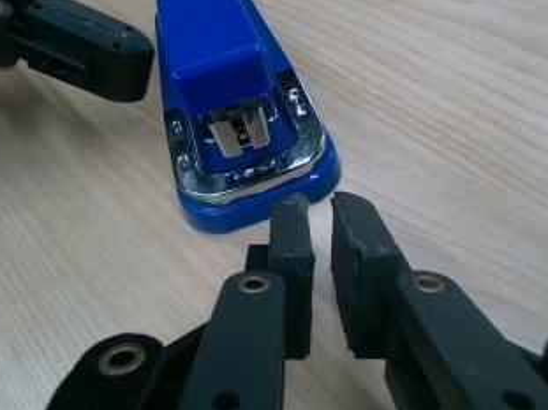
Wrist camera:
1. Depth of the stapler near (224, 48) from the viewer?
Around 9.1cm.
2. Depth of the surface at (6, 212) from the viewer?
Around 15.9cm.
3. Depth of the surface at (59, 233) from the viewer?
Around 14.8cm.
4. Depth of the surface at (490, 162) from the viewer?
Around 12.9cm.
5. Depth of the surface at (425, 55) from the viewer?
Around 16.1cm.
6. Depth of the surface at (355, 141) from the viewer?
Around 14.4cm.
